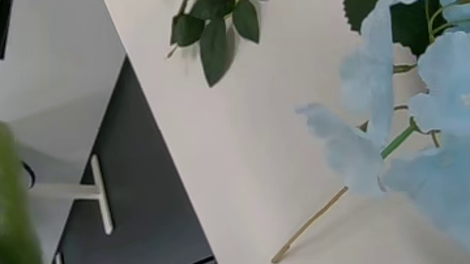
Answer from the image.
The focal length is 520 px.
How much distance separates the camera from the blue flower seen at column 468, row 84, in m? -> 0.194 m
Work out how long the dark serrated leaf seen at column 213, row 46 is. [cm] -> 6.9 cm
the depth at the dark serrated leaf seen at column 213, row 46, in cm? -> 54.9 cm
